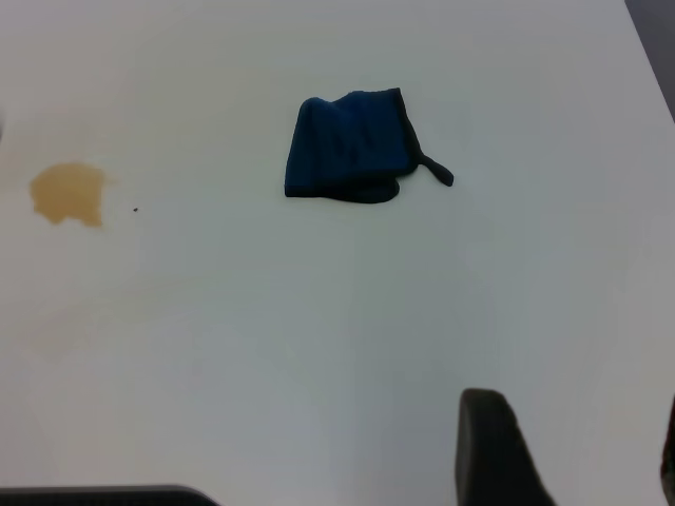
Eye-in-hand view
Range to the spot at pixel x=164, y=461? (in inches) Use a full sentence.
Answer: Measured from the camera, the spot at pixel x=164, y=461 is 18.3 inches away.
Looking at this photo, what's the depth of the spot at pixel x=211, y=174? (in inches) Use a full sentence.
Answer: The camera is separated from the spot at pixel x=211, y=174 by 23.9 inches.
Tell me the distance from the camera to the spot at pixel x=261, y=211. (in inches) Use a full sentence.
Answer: The spot at pixel x=261, y=211 has a depth from the camera of 22.9 inches.
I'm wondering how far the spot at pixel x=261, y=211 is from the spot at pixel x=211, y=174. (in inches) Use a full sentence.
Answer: Taking depth into account, the spot at pixel x=211, y=174 and the spot at pixel x=261, y=211 are 2.6 inches apart.
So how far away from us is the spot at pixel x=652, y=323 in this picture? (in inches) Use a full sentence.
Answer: The spot at pixel x=652, y=323 lies at roughly 20.2 inches from the camera.
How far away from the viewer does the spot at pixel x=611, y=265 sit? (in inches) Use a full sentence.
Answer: The spot at pixel x=611, y=265 is at a depth of 21.4 inches.
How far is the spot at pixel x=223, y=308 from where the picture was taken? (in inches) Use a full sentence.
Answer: Along the camera's viewing axis, the spot at pixel x=223, y=308 is 20.9 inches out.
